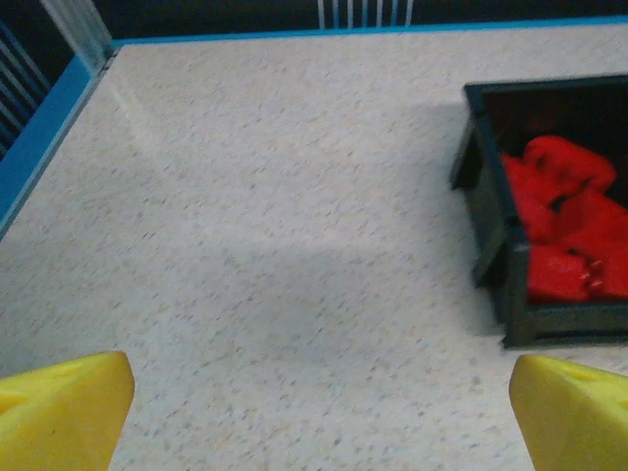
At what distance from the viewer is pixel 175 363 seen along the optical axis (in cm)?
26.3

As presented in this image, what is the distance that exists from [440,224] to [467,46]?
0.255m

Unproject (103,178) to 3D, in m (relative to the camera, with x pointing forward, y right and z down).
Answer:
(0.371, -0.206, -0.056)

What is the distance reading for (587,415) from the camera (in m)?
0.067

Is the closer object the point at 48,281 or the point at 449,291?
the point at 449,291

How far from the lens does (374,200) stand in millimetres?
325

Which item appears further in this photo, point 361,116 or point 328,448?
point 361,116

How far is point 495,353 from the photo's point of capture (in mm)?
247

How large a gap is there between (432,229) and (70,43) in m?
0.515

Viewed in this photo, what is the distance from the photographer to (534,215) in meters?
0.261

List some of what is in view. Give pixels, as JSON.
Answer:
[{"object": "black bin", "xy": [491, 225]}]

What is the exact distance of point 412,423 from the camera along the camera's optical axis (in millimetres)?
230

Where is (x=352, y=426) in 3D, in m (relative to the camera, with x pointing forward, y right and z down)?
(0.232, 0.024, 0.117)

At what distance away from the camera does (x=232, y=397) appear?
9.73 inches

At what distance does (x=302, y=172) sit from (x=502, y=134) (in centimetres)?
16.8

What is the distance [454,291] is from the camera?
0.273 m

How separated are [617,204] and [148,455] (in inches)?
14.17

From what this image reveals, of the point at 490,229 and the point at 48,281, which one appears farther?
the point at 48,281
